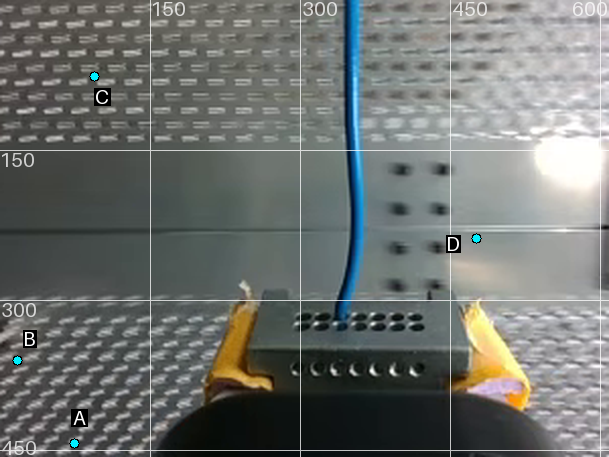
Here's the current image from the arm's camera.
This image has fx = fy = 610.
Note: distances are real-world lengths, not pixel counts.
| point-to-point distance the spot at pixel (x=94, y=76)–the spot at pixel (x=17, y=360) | 23.2 cm. |
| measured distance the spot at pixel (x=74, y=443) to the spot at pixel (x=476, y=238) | 36.4 cm. |
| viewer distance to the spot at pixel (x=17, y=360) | 50.3 cm. |
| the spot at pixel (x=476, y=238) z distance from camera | 46.0 cm. |
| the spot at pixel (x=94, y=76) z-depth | 46.0 cm. |
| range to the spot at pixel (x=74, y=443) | 51.2 cm. |
